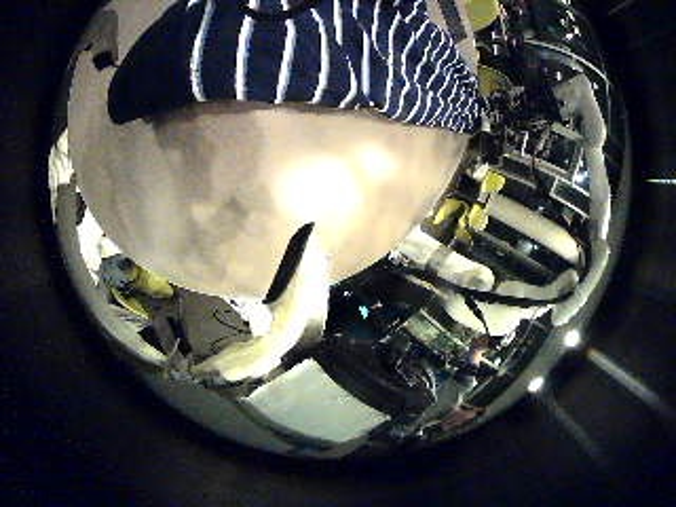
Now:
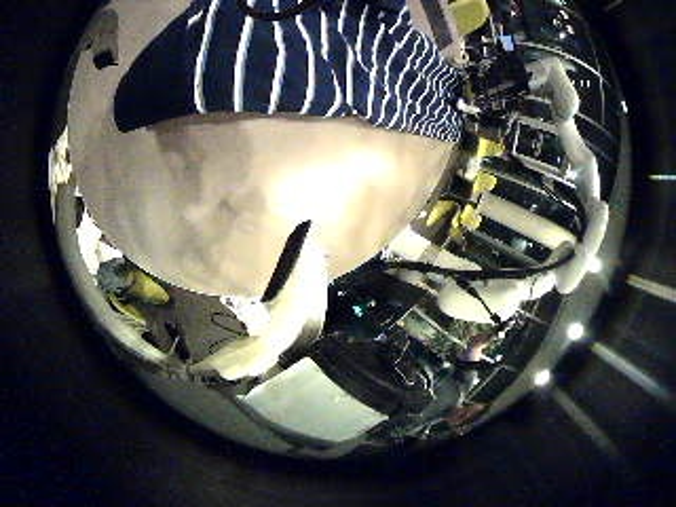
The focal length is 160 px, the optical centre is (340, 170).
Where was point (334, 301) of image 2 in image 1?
[341, 301]
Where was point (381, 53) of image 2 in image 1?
[397, 42]
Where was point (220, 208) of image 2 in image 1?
[224, 205]
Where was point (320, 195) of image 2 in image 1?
[329, 193]
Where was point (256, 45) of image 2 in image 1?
[263, 27]
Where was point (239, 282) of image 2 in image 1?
[242, 281]
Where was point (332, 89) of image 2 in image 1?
[347, 77]
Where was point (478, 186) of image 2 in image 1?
[486, 186]
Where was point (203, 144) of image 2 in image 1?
[205, 136]
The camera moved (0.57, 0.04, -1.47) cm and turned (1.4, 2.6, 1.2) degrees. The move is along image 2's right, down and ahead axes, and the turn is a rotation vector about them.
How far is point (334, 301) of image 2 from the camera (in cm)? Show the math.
In image 1: (341, 301)
Lens distortion: too large to triangulate
Estimated depth ≈ 39.5 cm
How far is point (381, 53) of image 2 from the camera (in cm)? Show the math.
In image 1: (397, 42)
Lens distortion: too large to triangulate
Estimated depth ≈ 16.3 cm
